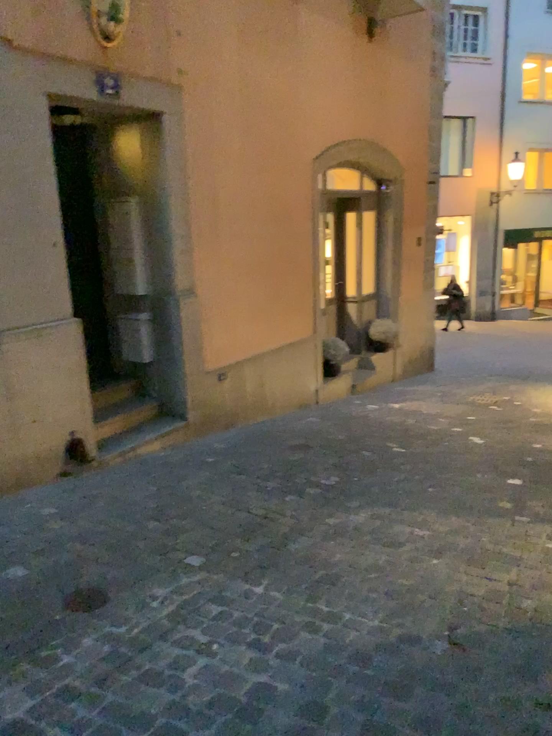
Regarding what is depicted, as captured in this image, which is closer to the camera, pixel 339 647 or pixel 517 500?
pixel 339 647

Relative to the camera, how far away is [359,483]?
420cm

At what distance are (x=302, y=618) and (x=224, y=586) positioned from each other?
426 millimetres

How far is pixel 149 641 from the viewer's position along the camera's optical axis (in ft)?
7.58

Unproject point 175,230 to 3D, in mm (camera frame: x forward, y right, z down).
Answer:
(4918, -805, -1051)

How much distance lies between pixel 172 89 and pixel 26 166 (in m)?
1.48

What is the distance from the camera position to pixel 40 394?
3834 mm

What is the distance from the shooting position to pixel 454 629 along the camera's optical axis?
2396mm

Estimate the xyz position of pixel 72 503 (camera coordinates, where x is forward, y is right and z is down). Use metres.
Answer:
(3.59, -1.20, 0.85)

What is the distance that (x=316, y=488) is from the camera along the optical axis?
160 inches

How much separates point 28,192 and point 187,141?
1.56m

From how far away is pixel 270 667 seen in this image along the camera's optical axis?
215cm

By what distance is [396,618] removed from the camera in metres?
2.48

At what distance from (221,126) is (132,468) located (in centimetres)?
281

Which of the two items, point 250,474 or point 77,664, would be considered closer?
point 77,664

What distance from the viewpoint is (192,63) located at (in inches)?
184

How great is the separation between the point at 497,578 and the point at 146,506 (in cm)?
197

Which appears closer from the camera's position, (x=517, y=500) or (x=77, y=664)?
(x=77, y=664)

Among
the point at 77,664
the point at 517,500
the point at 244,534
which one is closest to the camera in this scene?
the point at 77,664

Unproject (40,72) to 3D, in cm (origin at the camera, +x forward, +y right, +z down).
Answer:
(362, -140, -172)

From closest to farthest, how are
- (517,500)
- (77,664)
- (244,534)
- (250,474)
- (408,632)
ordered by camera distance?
1. (77,664)
2. (408,632)
3. (244,534)
4. (517,500)
5. (250,474)

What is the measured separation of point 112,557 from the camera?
116 inches

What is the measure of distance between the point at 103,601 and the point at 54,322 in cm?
195
